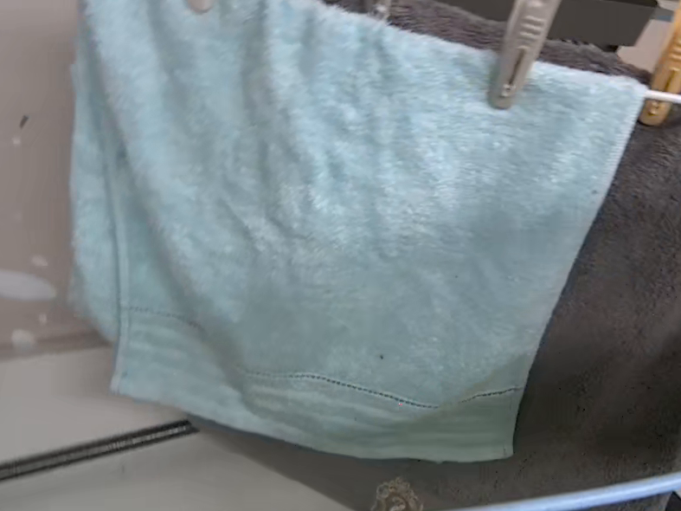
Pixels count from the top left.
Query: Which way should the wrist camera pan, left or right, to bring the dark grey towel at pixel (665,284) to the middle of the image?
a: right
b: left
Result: a: right
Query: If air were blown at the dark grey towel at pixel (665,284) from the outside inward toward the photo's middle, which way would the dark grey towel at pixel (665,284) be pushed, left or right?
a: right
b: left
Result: b: left
